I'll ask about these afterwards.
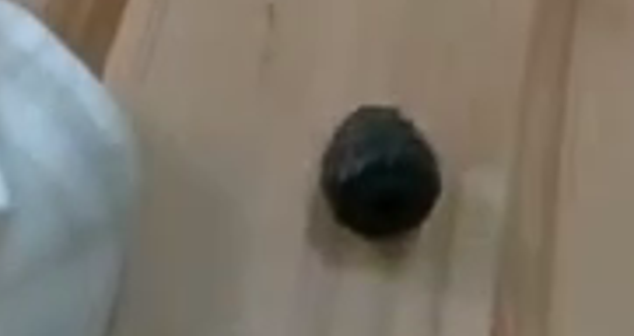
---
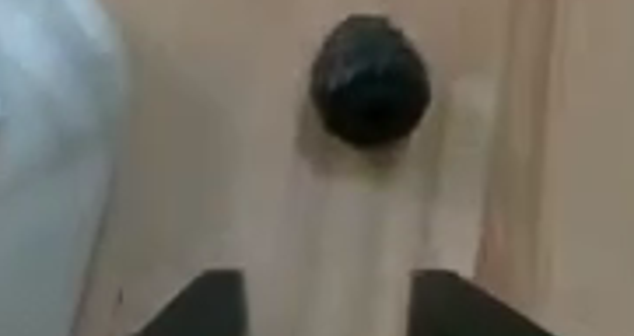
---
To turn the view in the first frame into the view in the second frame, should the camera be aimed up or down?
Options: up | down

down

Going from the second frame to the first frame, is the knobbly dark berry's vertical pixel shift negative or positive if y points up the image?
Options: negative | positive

negative

